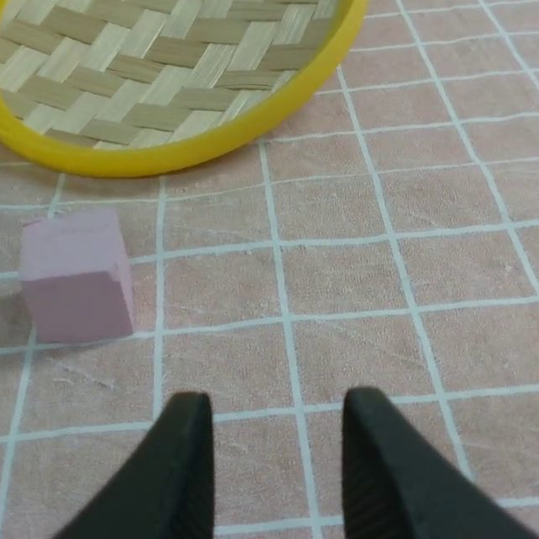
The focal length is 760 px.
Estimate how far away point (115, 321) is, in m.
0.282
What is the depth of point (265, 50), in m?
0.380
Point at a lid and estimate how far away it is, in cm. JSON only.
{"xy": [165, 42], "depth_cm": 41.4}
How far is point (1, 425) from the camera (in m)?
0.263
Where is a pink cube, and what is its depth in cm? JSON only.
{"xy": [76, 277], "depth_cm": 26.4}
